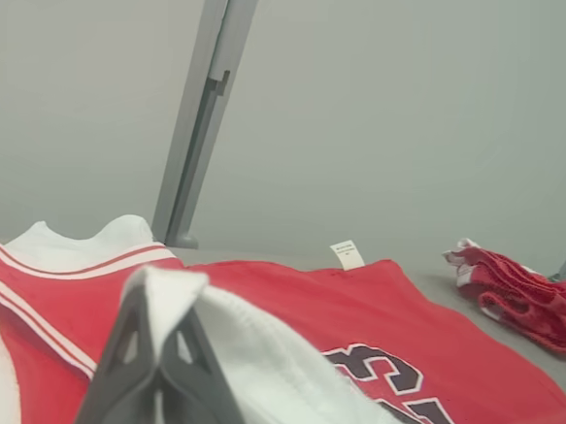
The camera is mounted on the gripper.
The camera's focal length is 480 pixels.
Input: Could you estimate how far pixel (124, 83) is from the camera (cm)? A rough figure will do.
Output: Around 61 cm.
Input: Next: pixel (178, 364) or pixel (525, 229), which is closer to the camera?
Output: Pixel (178, 364), I think.
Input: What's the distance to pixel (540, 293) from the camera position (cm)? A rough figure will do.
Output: I'd estimate 50 cm.
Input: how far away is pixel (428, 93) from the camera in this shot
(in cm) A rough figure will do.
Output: Around 87 cm.
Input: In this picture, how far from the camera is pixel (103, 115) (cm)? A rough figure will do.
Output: It's roughly 61 cm from the lens.
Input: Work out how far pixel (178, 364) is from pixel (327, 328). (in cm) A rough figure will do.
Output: roughly 30 cm
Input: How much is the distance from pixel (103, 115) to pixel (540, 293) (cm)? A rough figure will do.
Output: ~52 cm
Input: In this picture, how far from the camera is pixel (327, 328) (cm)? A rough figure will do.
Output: 37 cm, roughly.
